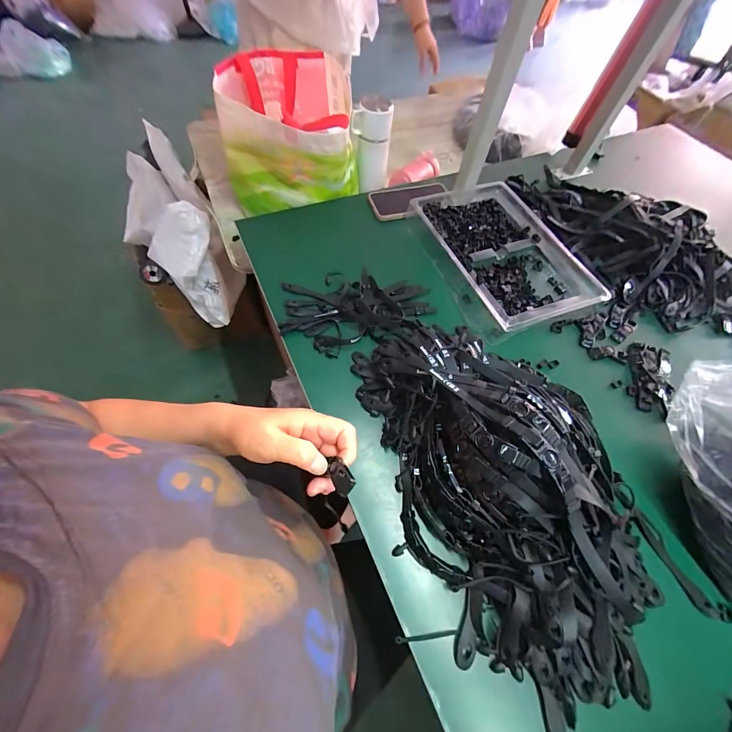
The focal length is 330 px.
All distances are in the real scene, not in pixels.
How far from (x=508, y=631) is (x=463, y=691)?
0.57m

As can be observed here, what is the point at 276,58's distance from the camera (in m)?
0.69

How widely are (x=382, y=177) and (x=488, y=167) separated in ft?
0.88

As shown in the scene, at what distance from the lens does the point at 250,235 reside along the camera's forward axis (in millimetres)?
633

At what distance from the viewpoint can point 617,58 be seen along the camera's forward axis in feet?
2.14

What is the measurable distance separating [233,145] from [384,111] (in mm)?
311

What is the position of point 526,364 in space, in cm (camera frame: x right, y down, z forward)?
(24.7, -0.2, 51.3)

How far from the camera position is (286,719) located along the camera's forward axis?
19.1cm

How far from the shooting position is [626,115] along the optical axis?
0.96 metres

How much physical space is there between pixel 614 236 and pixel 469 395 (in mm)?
546

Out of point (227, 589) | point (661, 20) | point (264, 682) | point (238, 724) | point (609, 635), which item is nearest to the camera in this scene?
point (238, 724)

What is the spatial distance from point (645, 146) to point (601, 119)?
333 millimetres

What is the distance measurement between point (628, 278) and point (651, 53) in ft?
1.42

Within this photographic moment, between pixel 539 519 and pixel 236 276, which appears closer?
pixel 539 519

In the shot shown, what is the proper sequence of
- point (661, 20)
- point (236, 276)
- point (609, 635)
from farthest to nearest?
point (236, 276), point (661, 20), point (609, 635)

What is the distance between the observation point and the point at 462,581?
349 millimetres

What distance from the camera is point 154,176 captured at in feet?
3.68

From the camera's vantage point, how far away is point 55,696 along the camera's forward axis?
13.5 cm

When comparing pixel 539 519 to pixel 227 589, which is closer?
pixel 227 589

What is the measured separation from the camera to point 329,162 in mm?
616

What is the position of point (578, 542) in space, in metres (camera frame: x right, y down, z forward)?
(0.198, 0.165, 0.312)

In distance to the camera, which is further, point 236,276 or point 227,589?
point 236,276

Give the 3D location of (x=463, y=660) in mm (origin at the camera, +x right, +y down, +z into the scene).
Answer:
(98, 296, 335)
